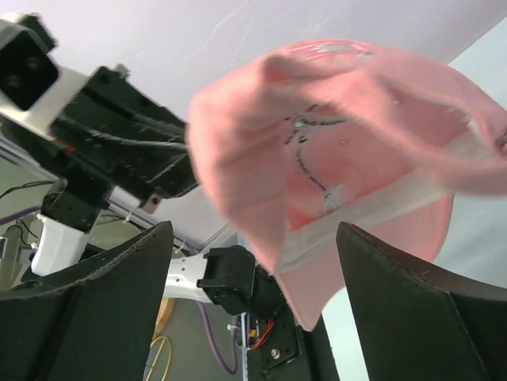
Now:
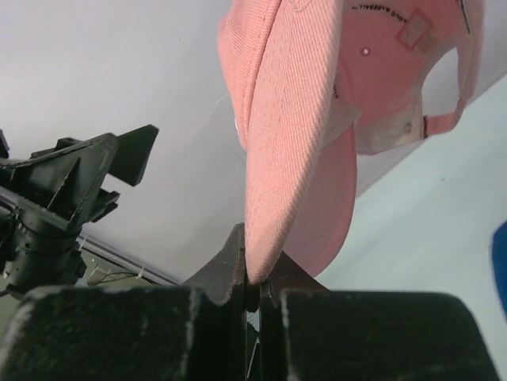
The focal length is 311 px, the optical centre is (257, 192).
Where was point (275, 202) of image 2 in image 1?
moved
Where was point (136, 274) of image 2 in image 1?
[124, 217]
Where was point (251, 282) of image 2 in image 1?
on the gripper
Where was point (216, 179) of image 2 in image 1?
hidden
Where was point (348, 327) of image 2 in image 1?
on the gripper
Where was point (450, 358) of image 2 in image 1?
on the gripper
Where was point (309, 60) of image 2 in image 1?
moved
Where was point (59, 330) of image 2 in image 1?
on the gripper
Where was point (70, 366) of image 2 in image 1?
on the gripper
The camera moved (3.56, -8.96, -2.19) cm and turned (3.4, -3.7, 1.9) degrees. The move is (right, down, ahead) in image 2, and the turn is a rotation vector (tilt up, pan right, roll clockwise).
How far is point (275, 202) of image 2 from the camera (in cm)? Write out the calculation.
Match in image 1: it moved, so can't triangulate
Depth by eye ≈ 7.9 cm
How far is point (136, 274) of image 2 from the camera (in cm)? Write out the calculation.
Match in image 1: (124, 217)
Lens distortion: small
Corrected for the turn = (124, 217) rotated by (-3.4, 3.7, -1.9) degrees = (148, 239)
Shift in y = 239 − 274 = -35 px
Pixels from centre = 239 − 192 = 47 px
Depth = (focal length × move down − pixels from centre × move ahead) / shift = (311 × (-8.96) − 47 × (-2.19)) / (-35) = (-2786.56 − (-102.93)) / (-35) = -2683.63 / (-35) = 76.7 cm
